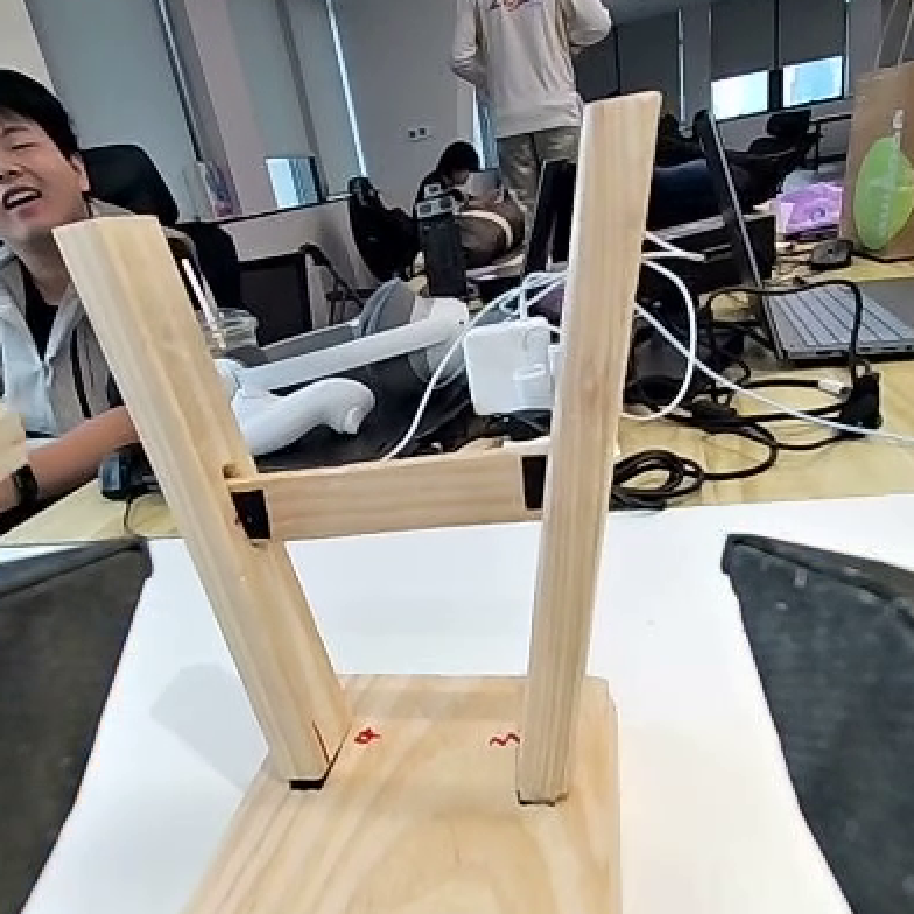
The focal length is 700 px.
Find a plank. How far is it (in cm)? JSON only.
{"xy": [406, 898], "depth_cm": 22.2}
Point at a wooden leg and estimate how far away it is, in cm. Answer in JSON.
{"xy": [117, 257], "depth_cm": 22.9}
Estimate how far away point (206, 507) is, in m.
0.246
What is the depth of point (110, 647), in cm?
8.7
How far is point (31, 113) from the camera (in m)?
0.972
